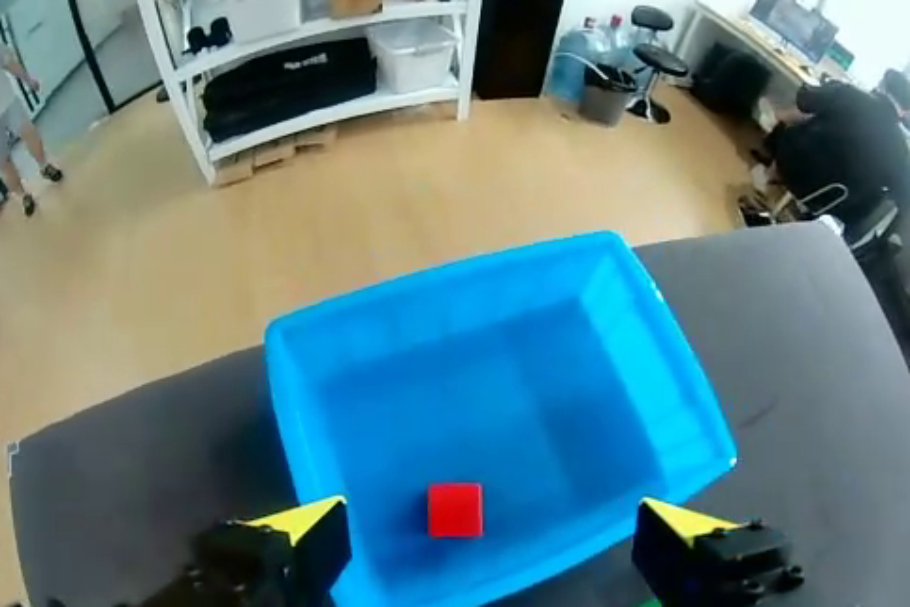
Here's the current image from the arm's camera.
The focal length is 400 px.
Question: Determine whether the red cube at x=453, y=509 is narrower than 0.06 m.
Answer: yes

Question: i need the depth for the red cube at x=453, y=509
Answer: ~0.200 m

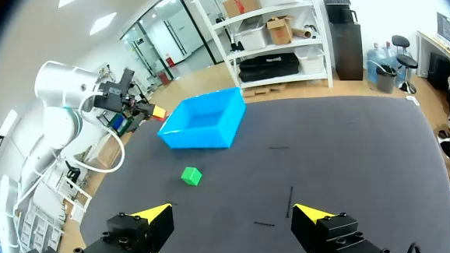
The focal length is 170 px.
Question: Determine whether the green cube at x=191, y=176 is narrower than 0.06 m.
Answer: yes

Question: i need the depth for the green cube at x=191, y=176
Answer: ~0.349 m

